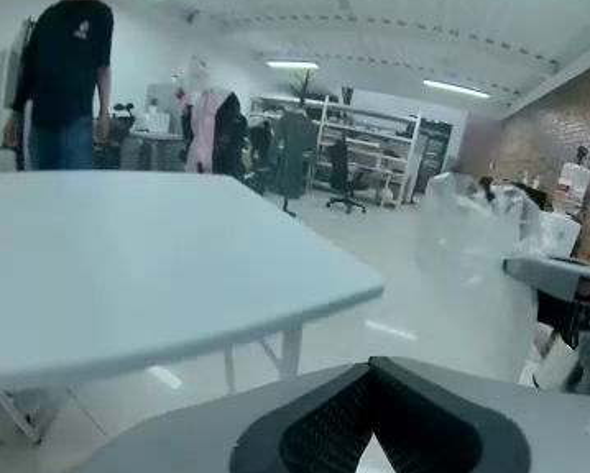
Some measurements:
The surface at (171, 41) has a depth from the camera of 3.33 m.
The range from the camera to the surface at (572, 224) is 1.10 m.
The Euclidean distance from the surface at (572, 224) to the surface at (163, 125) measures 4.44 m.
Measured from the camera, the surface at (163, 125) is 3.07 m away.
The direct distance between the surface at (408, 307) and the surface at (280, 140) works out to 2.22 m.
